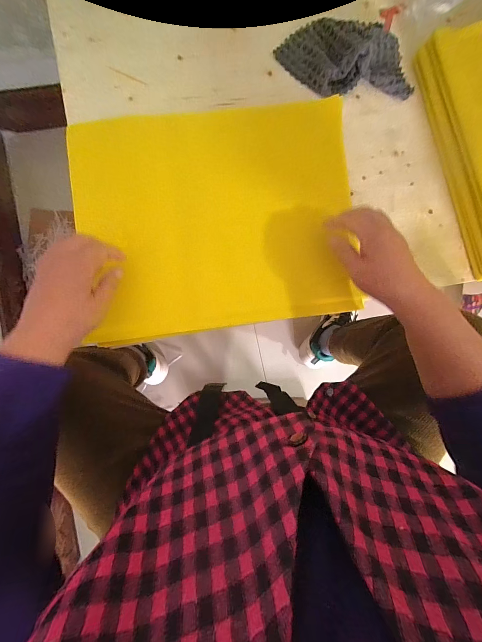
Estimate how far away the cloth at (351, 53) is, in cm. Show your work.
Endpoints: (272, 54), (401, 60)
Actual size ~ 19.3 cm
Apparent size = sqrt((401 - 272)**2 + (60 - 54)**2) = 129 px
Focal length ~ 270 px
Depth = focal length * actual size / apparent size = 270 * 19.3 / 129 = 40.4 cm
